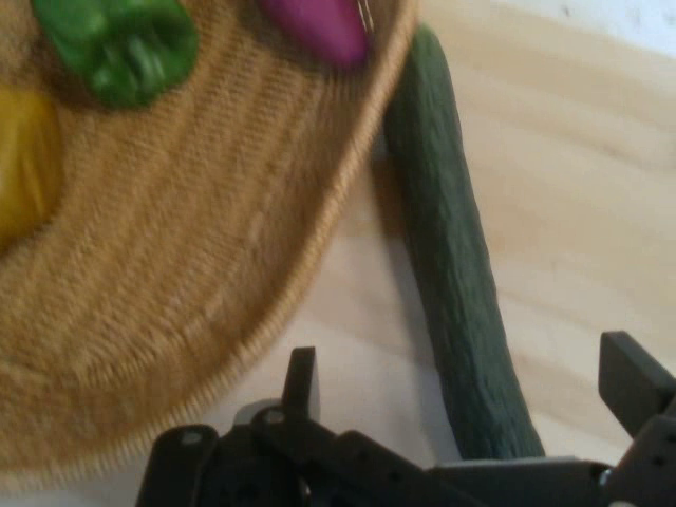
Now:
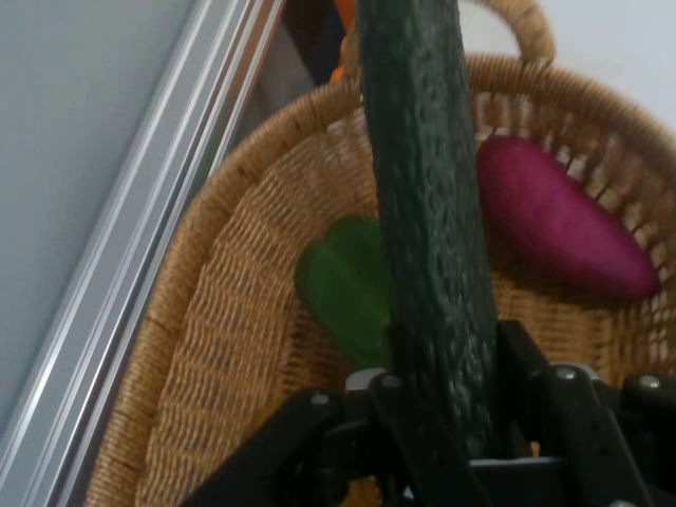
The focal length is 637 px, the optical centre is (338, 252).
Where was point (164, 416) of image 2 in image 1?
out of view
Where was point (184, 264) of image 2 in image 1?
out of view
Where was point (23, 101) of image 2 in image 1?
out of view
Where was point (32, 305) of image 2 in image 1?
out of view
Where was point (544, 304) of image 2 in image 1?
[273, 65]
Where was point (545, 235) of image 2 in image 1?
out of view
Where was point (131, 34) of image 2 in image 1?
out of view
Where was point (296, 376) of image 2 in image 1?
[25, 81]
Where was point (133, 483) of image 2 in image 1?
out of view
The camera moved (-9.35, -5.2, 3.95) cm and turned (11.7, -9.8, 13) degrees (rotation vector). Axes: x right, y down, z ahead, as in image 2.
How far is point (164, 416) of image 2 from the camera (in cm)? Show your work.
In image 1: out of view, so can't triangulate
Depth ≈ 31.4 cm
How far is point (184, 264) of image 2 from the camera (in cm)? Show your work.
In image 1: out of view, so can't triangulate
Depth ≈ 33.3 cm
